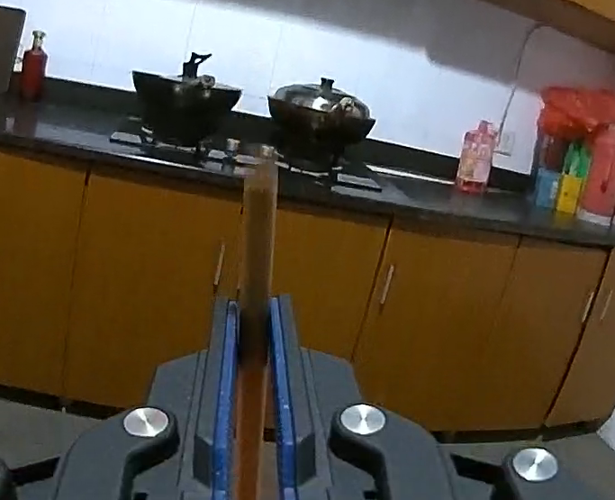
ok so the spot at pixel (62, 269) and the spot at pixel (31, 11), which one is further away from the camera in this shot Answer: spot at pixel (31, 11)
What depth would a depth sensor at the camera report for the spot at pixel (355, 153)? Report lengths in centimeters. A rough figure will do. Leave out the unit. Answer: 193
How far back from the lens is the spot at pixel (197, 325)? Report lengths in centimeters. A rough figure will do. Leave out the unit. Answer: 140
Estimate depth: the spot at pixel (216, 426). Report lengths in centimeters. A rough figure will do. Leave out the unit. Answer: 8
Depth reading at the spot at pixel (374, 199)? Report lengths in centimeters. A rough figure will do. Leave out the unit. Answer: 140
